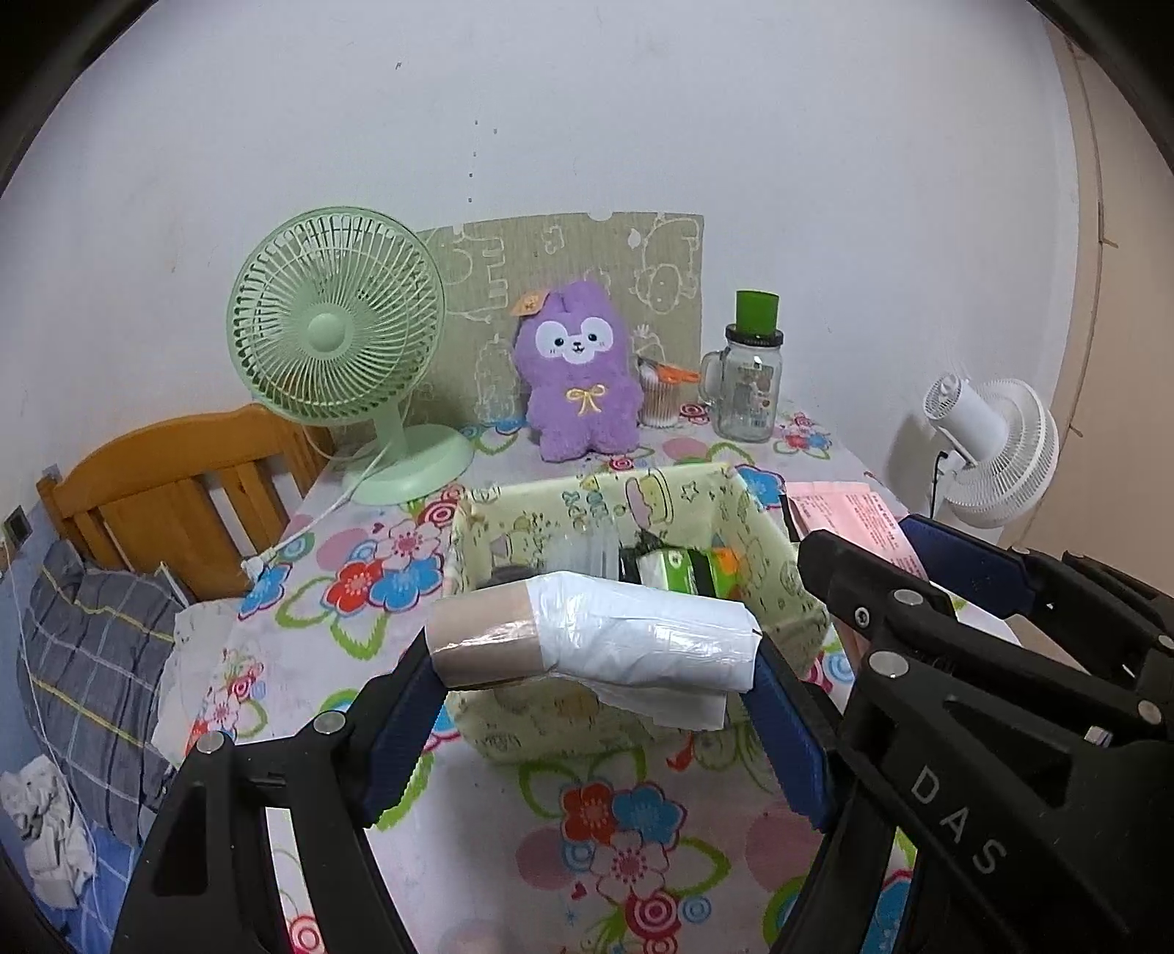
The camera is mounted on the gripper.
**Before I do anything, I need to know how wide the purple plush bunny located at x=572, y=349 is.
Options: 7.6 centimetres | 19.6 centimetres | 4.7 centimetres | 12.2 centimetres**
12.2 centimetres

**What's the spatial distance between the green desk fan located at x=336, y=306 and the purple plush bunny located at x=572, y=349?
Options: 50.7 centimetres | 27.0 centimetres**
27.0 centimetres

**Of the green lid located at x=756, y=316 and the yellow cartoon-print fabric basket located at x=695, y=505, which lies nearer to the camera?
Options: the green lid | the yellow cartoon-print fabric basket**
the yellow cartoon-print fabric basket

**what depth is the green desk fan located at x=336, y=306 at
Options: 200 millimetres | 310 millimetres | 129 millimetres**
310 millimetres

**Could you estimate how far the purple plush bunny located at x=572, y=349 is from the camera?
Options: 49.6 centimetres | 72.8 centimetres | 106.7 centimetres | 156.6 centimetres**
49.6 centimetres

